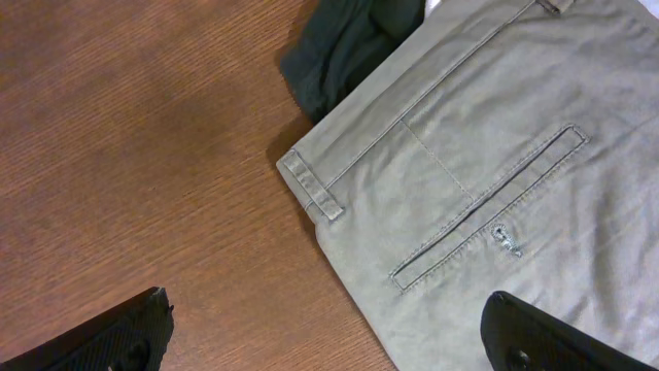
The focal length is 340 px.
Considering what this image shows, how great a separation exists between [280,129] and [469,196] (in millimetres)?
131

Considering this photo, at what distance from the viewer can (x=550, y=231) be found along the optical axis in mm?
200

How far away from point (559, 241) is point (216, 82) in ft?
0.801

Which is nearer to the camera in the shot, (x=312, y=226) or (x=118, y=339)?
(x=118, y=339)

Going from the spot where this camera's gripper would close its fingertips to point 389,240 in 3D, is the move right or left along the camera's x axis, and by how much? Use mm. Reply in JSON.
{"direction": "right", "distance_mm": 40}

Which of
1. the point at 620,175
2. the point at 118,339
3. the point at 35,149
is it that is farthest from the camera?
the point at 35,149

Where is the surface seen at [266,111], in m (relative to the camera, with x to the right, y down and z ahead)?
(-0.042, -0.050, 0.233)

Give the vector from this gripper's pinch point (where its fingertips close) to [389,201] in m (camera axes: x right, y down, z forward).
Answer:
(0.040, -0.024, 0.114)

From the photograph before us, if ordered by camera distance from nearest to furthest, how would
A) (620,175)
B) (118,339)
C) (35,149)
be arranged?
(118,339) < (620,175) < (35,149)

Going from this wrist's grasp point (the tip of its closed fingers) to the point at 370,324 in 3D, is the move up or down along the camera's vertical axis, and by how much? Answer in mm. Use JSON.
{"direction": "down", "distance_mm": 56}

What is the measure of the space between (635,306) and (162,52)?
342 millimetres

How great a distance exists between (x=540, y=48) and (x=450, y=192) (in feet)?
0.332

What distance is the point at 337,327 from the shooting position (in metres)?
0.232

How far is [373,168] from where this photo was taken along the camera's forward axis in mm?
209

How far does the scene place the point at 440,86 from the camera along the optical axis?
0.203m

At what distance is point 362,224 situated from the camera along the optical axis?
0.694ft

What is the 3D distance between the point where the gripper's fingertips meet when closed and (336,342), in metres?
0.157

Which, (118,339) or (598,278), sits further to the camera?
(598,278)

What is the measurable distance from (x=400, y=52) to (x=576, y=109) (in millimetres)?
110

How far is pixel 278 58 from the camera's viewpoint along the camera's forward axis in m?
0.234

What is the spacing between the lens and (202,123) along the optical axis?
0.233 meters

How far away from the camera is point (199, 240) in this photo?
232 mm

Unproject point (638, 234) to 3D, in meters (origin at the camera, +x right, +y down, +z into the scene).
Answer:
(0.182, 0.029, 0.193)

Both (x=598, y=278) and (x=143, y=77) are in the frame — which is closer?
(x=598, y=278)

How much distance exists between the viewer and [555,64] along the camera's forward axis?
0.198 meters

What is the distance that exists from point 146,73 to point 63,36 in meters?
0.065

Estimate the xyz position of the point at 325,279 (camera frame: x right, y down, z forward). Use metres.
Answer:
(0.000, 0.066, 0.232)
